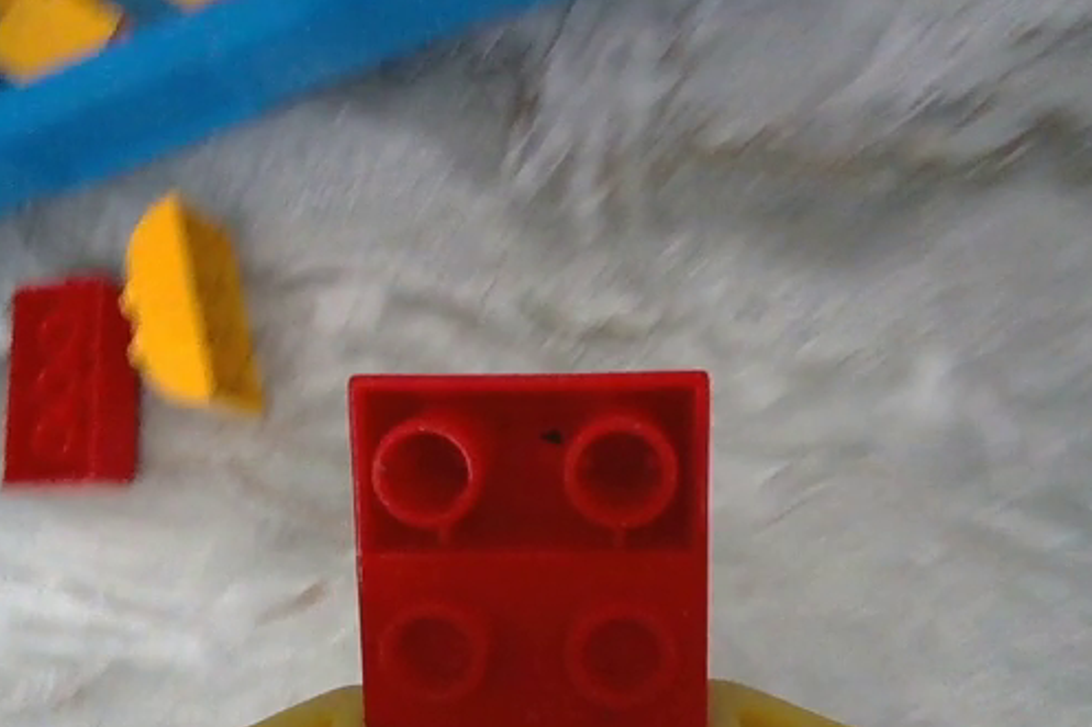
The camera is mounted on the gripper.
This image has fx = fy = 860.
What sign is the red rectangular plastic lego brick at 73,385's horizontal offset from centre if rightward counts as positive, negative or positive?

negative

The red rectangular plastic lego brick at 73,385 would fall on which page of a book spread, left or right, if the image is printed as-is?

left

